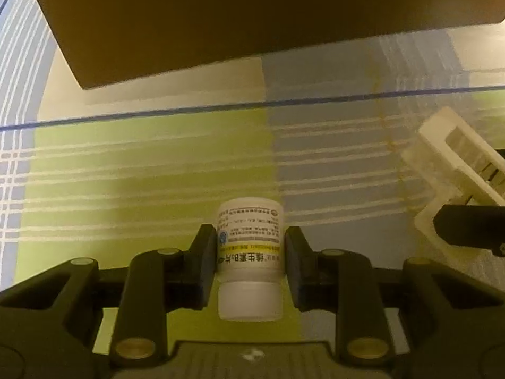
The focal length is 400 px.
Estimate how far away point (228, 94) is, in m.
0.240
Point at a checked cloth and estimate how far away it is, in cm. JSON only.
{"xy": [136, 168], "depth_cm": 21.4}
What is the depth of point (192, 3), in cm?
20.2
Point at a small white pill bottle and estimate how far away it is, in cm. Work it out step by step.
Pixel: (250, 258)
Endpoints: (249, 196), (249, 321)
Apparent span = 321 - 196 = 125 px
Physical span: about 4.7 cm
Distance = focal length * physical span / apparent span = 400 * 4.7 / 125 = 15.0 cm
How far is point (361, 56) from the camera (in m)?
0.258
